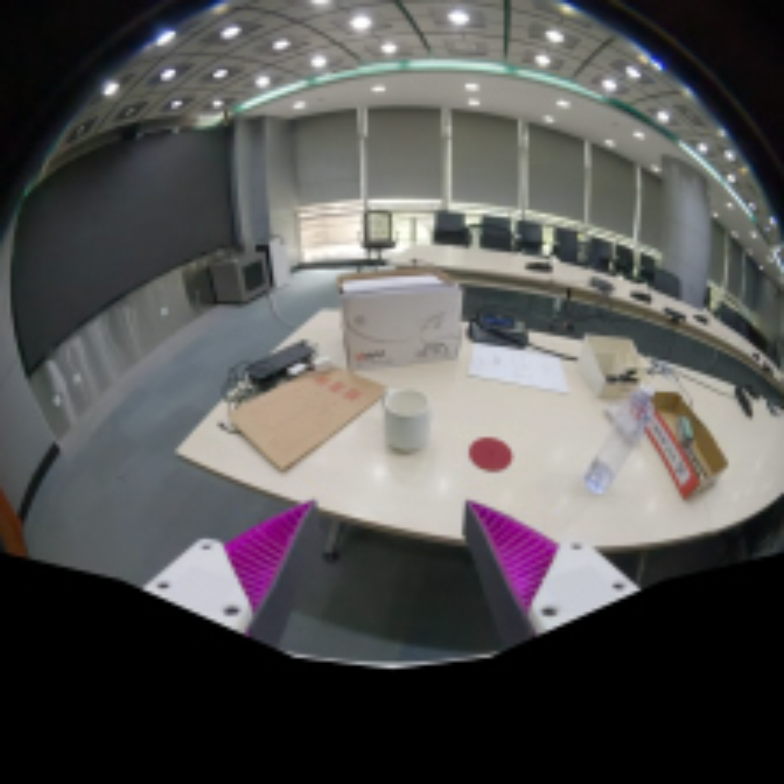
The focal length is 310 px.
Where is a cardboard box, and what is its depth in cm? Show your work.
Position in the image: (397, 316)
Edges: (345, 323), (460, 310)
Apparent size = √((460 − 345)² + (323 − 310)²) = 116 px
Actual size ≈ 30.9 cm
Depth = focal length × actual size ÷ apparent size = 310 × 30.9 ÷ 116 = 82.6 cm
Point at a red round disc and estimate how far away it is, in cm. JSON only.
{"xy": [484, 453], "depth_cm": 59.3}
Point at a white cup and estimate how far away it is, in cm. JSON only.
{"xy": [404, 421], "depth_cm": 55.0}
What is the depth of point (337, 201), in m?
4.535
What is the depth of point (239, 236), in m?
3.674
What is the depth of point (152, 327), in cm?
269.9
